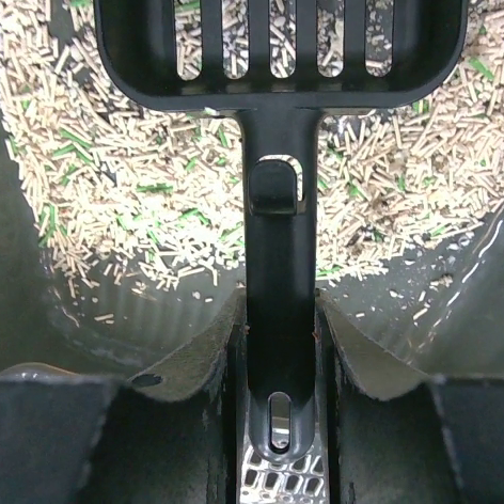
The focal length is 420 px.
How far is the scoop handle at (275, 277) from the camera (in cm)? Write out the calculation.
Actual size ≈ 10.4 cm
Edge pixels: (271, 460), (279, 109)
Apparent size = sqrt((279 - 271)^2 + (460 - 109)^2) = 351 px
Depth = focal length * actual size / apparent size = 420 * 10.4 / 351 = 12.4 cm
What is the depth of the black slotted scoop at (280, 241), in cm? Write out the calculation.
Actual size ≈ 11.4 cm
Edge pixels: (280, 79), (280, 462)
Apparent size = 462 - 79 = 383 px
Depth = focal length * actual size / apparent size = 420 * 11.4 / 383 = 12.5 cm
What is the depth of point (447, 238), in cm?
20.1
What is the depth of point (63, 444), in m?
0.03
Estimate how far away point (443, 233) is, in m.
0.20
